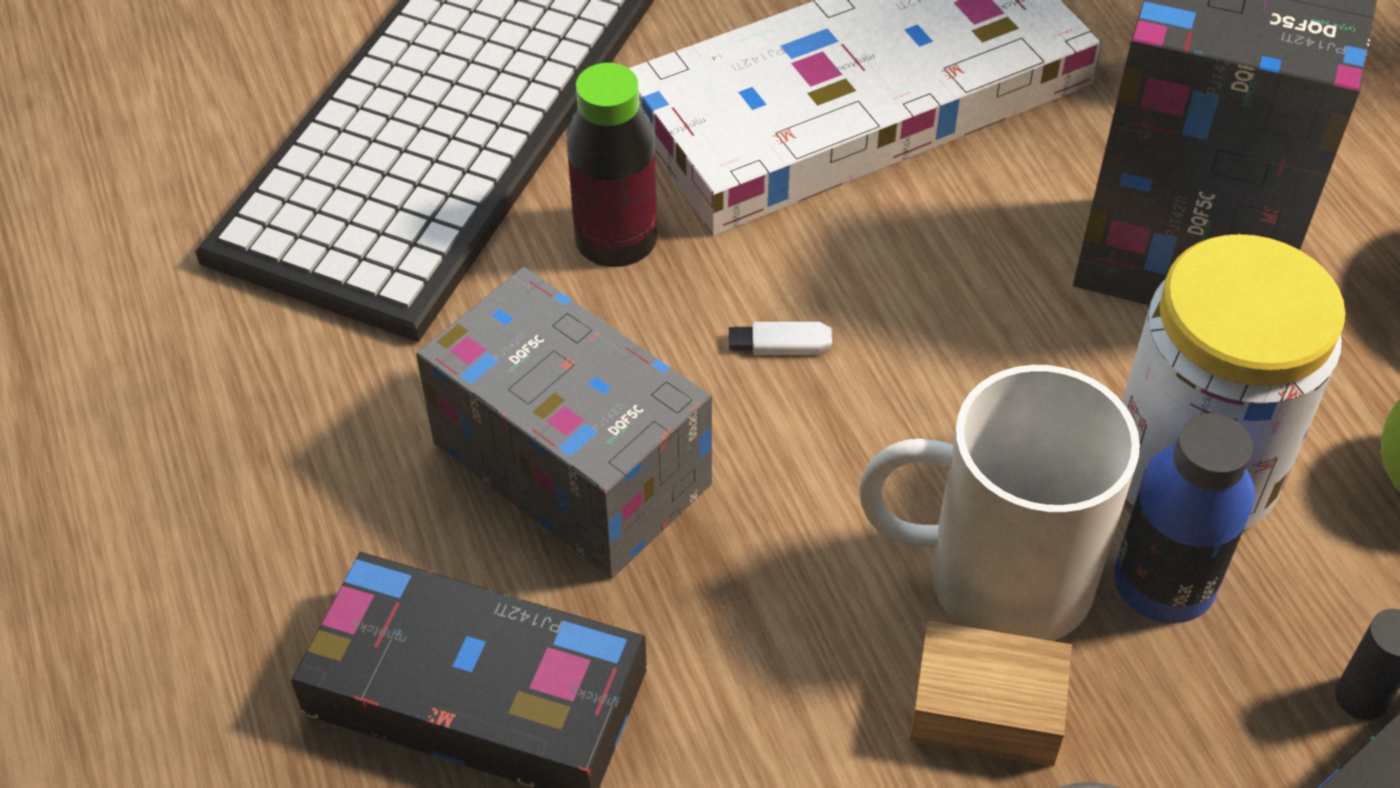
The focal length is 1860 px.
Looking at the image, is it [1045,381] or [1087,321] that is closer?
[1045,381]

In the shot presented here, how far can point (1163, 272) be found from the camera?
0.926 metres

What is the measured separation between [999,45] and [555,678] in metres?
0.451

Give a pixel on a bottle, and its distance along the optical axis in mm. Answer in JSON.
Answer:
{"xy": [1187, 521], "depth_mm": 776}

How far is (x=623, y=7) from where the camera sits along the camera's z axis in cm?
106.8

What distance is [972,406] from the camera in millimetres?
780

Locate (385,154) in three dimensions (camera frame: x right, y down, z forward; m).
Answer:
(-0.168, -0.128, 0.992)

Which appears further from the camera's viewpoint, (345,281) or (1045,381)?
(345,281)

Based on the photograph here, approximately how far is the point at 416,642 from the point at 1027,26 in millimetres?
493

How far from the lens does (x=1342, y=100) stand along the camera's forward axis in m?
0.810

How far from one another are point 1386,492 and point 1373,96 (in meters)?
0.274

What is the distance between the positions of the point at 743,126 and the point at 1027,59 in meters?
0.164

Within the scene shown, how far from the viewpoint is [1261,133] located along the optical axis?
2.753 feet

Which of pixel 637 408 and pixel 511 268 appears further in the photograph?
pixel 511 268

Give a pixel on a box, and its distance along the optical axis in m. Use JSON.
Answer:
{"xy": [1220, 131], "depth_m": 0.846}

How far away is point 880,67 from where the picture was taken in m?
1.009

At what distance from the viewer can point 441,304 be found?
94.3 centimetres

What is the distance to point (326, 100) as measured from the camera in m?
1.022

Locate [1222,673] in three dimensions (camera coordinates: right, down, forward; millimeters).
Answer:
(230, 123, 819)
